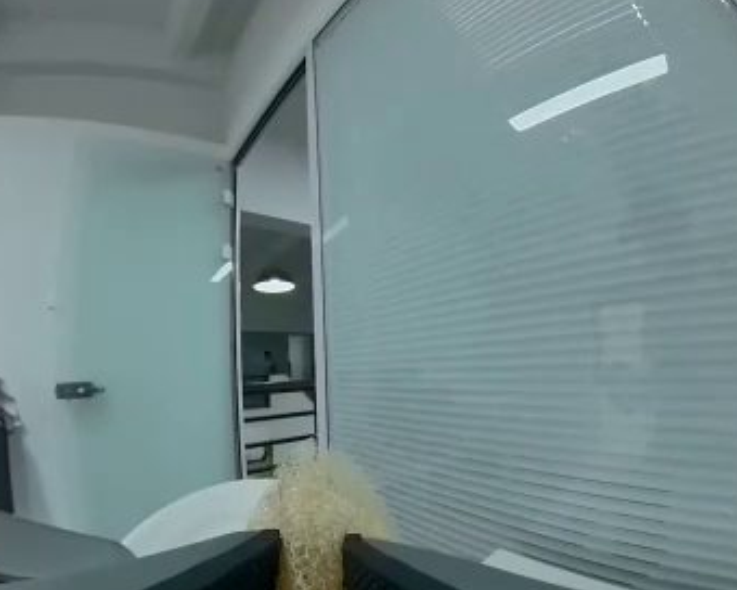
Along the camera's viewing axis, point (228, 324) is 166.9 cm out.
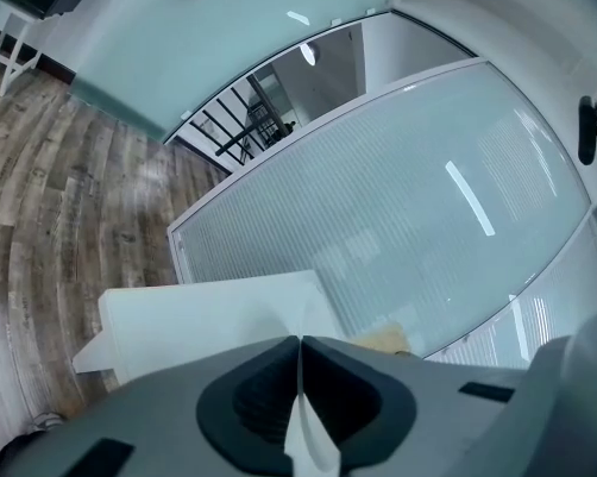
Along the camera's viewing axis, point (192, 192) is 137.4 cm out.
